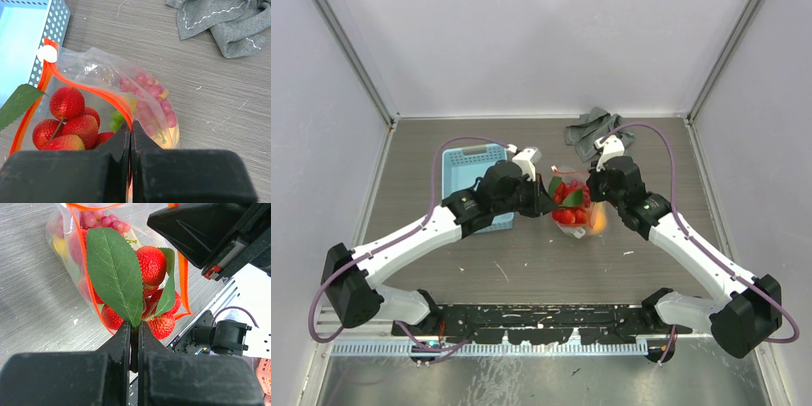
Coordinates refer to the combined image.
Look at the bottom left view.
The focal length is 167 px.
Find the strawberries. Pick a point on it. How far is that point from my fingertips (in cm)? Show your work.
Where the fingertips would meet: at (133, 324), depth: about 14.9 cm
Strawberries: at (151, 264), depth: about 15.3 cm
Forward = object depth - fingertip depth = 15.3 - 14.9 = 0.4 cm
Right of the fingertips: about 1.7 cm
Down from the fingertips: about -5.4 cm
Distance = sqrt(forward^2 + right^2 + down^2) = sqrt(0.4^2 + 1.7^2 + (-5.4)^2) = 5.7 cm
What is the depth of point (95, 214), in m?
0.274
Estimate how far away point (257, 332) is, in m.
0.366
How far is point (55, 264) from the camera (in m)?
0.313
